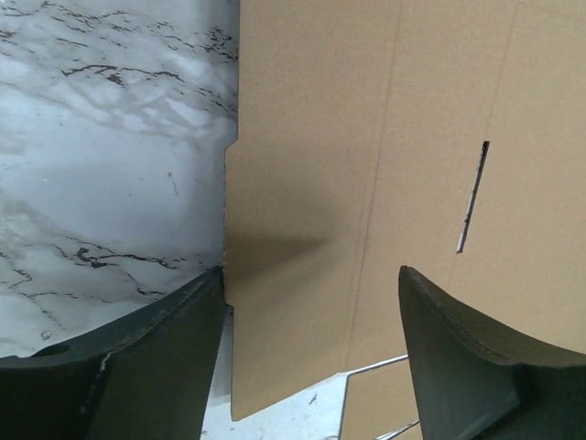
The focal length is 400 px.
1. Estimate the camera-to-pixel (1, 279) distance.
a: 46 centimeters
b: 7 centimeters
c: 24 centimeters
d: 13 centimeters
d
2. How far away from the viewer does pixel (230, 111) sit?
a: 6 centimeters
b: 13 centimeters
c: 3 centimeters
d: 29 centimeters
b
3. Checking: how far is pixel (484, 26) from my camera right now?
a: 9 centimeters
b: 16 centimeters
b
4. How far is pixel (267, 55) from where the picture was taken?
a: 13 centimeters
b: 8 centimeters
a
